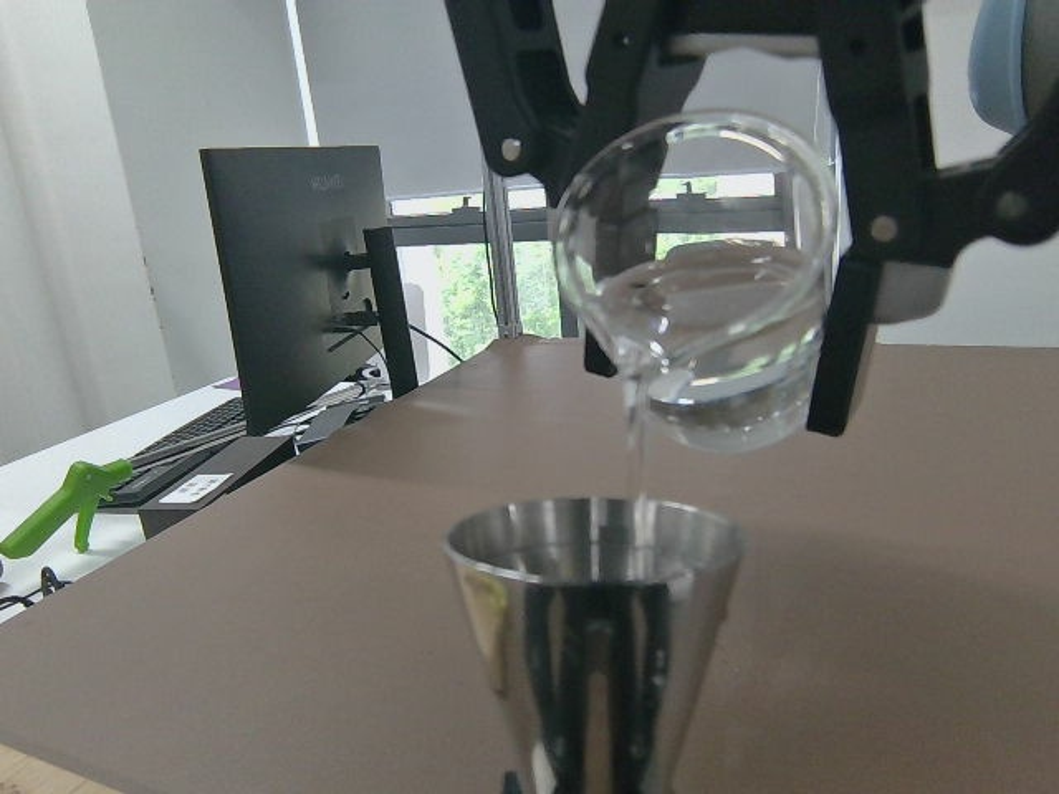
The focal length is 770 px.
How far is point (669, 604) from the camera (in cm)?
11.4
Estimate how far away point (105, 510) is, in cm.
96.9
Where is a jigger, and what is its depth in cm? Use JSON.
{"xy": [598, 596], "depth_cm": 11.6}
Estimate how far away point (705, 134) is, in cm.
13.7
